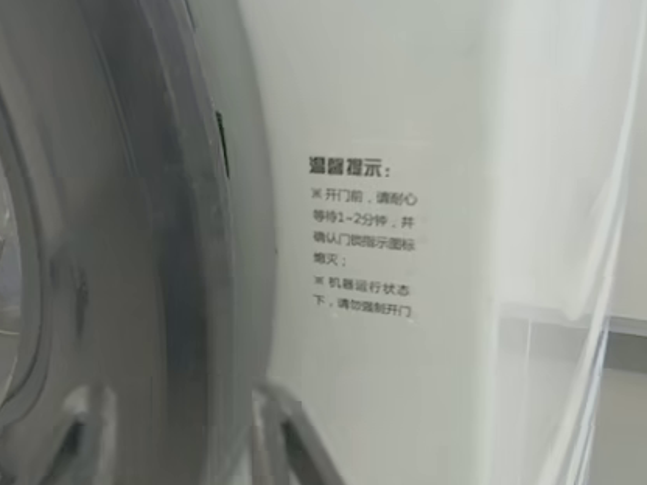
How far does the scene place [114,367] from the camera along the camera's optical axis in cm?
22.3

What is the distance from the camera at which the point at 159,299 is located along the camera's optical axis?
0.202 metres

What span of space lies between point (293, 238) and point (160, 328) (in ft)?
0.153

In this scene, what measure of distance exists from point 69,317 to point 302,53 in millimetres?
100

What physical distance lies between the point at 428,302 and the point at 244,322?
1.97 inches

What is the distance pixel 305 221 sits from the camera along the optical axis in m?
0.222

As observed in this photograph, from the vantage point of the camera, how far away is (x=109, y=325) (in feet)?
0.711

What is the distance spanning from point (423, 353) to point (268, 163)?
0.224 feet

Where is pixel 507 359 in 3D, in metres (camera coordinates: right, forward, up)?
(0.052, 0.232, -0.034)

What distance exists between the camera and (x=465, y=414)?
22.4 centimetres

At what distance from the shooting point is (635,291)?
34.48 inches

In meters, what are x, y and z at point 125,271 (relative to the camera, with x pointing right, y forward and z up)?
(-0.054, 0.205, -0.007)

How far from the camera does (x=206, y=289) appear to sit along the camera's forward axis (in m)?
0.203

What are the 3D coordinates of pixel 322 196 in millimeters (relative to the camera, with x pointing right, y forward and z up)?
(-1, 217, 12)

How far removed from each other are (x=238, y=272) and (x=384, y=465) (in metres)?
0.081

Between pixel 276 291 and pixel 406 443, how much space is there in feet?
0.201

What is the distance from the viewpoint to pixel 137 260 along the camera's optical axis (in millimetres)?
202

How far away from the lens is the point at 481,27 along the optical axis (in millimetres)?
189
